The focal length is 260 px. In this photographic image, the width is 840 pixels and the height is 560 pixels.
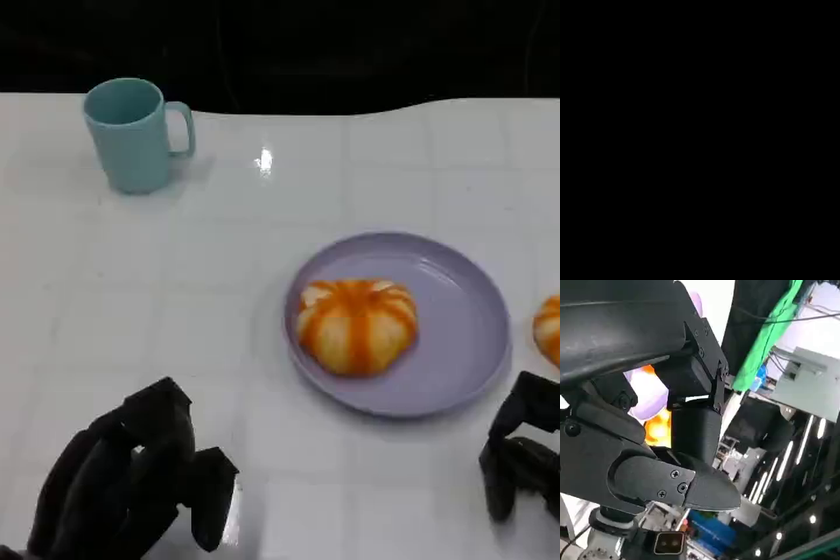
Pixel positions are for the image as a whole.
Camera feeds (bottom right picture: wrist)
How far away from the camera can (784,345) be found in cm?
229.2

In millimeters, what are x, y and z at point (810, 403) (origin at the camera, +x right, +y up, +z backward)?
(591, 87, -1412)

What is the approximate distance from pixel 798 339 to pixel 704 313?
193.0 cm

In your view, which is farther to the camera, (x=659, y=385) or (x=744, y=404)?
(x=744, y=404)

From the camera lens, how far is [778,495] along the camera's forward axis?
5.510 m

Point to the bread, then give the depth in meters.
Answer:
[656,426], 0.481 meters

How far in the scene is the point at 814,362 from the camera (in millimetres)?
1557

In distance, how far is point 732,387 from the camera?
1145 mm

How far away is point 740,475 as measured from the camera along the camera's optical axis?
5508 mm

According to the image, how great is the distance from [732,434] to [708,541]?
3976mm

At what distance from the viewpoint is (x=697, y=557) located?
522.9 cm

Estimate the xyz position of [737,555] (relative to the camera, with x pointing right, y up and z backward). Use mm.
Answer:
(779, -2808, -5391)

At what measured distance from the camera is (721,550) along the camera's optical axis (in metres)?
5.409

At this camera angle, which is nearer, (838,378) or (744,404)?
(838,378)

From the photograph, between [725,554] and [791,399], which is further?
[725,554]

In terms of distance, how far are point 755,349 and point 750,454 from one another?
4.676 meters

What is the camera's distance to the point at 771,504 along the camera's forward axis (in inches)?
217.73

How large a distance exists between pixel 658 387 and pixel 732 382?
0.728m
